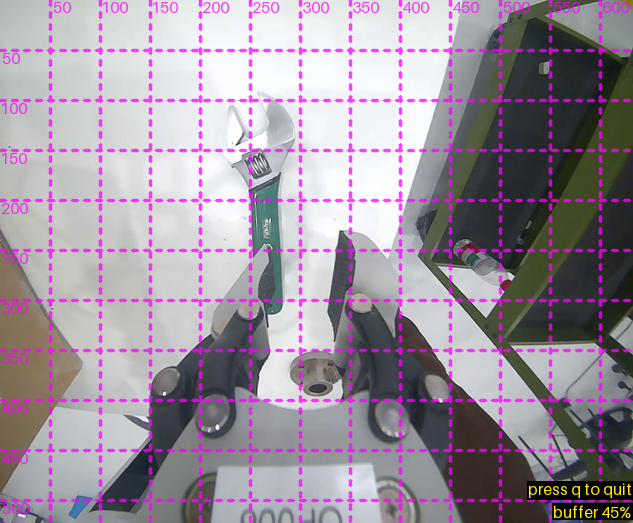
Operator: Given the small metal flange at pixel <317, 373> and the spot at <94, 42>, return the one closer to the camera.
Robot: the spot at <94, 42>
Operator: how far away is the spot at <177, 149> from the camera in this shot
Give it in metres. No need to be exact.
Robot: 0.14 metres
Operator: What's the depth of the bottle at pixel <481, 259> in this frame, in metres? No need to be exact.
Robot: 0.66 metres
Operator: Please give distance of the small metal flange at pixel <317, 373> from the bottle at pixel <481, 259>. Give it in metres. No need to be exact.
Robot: 0.67 metres
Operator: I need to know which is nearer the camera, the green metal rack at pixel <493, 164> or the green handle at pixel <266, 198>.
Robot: the green handle
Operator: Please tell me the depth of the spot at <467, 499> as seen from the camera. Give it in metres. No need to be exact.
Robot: 0.35 metres
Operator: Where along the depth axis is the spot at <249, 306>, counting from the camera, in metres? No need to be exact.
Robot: 0.09 metres
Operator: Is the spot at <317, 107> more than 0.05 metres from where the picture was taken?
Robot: yes
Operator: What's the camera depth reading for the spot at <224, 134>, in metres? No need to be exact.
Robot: 0.13 metres
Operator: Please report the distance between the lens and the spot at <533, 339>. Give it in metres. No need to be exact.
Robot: 0.49 metres
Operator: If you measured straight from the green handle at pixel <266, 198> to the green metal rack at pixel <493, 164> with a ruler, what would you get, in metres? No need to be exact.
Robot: 0.77 metres
